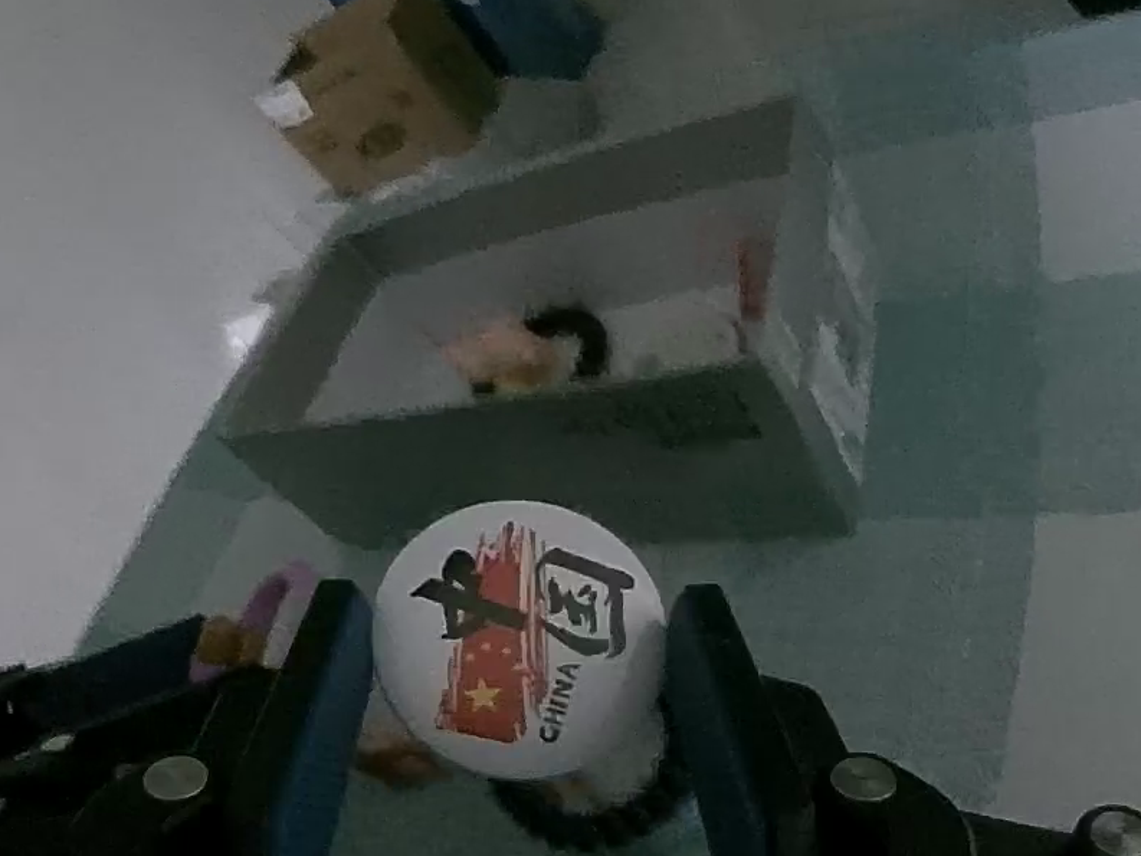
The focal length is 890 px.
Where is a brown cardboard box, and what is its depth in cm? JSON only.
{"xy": [383, 88], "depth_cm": 115.6}
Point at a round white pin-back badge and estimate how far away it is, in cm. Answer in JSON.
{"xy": [518, 633], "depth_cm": 11.4}
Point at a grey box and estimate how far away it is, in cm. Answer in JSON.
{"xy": [623, 212], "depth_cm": 26.8}
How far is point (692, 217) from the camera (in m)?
0.260
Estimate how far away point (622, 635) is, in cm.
11.4
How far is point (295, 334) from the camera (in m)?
0.297
